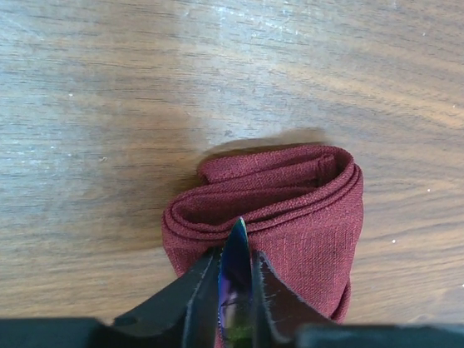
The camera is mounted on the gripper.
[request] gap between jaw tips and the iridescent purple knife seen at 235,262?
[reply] 17 millimeters
